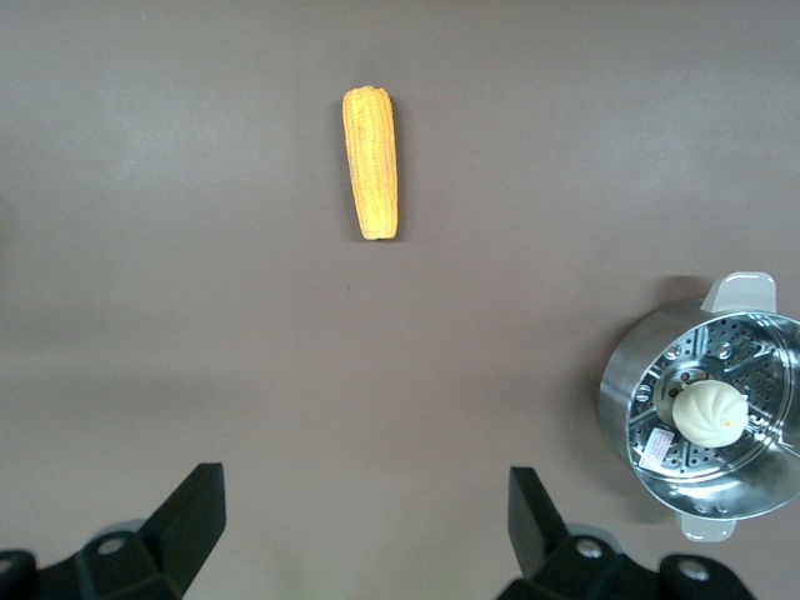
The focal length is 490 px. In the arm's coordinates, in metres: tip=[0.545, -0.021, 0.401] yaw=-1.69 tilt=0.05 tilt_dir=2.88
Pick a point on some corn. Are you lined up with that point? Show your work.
Corn: pixel (365, 105)
Spot straight below the gripper: (393, 294)
Gap right in the image ~ -0.024 m
Gap up in the image ~ 0.200 m
Image right, in the arm's axes = (cos(yaw), sin(yaw)) = (cos(-1.69), sin(-1.69)) = (-0.119, -0.993)
Image up, in the arm's axes = (-sin(yaw), cos(yaw)) = (0.993, -0.119)
Move = gap right * image right + gap up * image up = -0.024 * (-0.119, -0.993) + 0.200 * (0.993, -0.119) = (0.201, 0.000) m
Goal = tip + move = (0.545, -0.021) + (0.201, 0.000) = (0.746, -0.021) m
Distance to move = sqrt(0.201**2 + 0.000**2) = 0.201 m
Lined up (within 0.02 m)? 0.201 >= 0.02, so no
